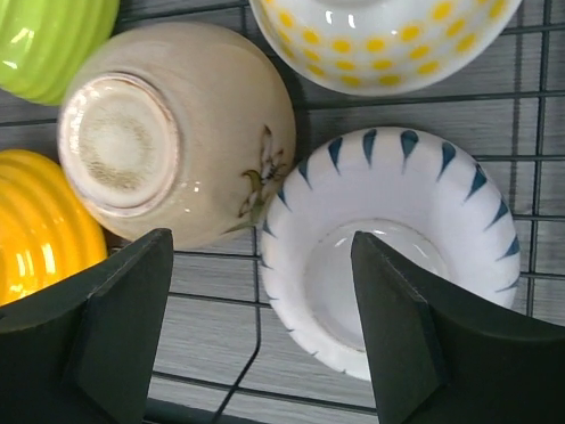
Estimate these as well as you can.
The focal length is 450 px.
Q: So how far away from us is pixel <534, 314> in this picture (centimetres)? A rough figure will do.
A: 23 cm
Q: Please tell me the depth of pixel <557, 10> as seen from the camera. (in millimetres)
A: 192 mm
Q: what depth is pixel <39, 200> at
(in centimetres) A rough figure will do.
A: 25 cm
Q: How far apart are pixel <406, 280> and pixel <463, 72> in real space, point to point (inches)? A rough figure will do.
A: 6 in
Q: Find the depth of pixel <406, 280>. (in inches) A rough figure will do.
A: 4 in
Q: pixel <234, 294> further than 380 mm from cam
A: no
